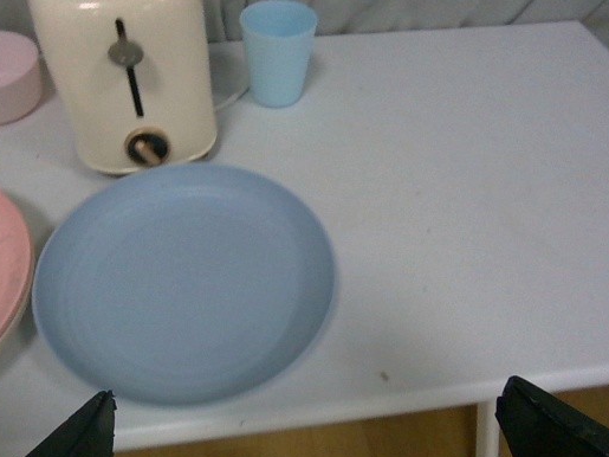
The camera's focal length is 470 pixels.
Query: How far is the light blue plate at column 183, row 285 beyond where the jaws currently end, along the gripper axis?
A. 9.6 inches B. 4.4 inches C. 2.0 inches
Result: A. 9.6 inches
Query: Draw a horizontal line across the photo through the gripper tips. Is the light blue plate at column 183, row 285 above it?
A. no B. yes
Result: B. yes
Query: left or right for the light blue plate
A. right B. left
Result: B. left
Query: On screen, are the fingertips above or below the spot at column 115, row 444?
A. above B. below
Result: A. above
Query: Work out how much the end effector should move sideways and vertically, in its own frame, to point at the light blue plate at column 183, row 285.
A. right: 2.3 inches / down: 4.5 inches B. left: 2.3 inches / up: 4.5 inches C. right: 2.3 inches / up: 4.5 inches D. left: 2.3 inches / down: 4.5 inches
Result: D. left: 2.3 inches / down: 4.5 inches
